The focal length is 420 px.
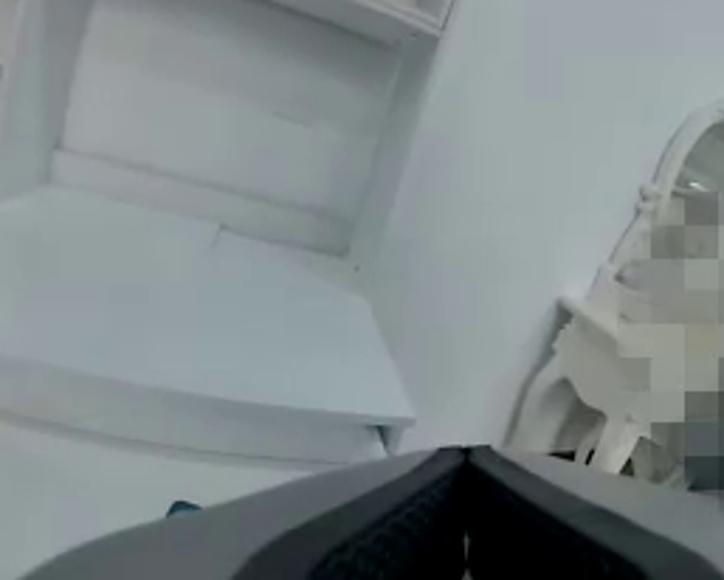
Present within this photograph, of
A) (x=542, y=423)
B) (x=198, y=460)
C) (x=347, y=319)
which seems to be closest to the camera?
(x=198, y=460)

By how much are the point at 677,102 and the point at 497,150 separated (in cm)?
70.9

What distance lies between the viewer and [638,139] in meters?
1.087

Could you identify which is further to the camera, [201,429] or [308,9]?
[308,9]

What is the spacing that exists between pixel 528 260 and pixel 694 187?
78.2cm

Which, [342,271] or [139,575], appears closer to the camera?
[139,575]

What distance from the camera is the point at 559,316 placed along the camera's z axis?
1.298 meters

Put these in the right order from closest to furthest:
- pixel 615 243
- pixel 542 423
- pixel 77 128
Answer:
pixel 77 128, pixel 615 243, pixel 542 423

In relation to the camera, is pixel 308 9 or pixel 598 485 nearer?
pixel 598 485

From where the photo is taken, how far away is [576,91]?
99.3 centimetres

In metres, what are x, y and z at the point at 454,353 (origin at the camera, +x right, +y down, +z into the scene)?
(0.274, 0.195, 1.262)

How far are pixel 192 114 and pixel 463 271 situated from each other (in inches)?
30.70

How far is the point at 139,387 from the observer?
0.440m

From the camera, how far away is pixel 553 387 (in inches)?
50.99

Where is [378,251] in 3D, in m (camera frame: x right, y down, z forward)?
(0.031, -0.072, 0.819)

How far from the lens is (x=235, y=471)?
532 mm

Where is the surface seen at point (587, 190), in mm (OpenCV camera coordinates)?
(667, -295, 1127)

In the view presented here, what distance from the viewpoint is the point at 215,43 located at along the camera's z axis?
2.680 feet

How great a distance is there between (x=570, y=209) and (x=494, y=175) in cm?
29.2

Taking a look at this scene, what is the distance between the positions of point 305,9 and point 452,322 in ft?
2.907

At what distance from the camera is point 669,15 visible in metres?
0.927

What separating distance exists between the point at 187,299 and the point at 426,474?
59.3 centimetres

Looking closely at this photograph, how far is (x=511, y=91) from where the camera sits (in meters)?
0.966
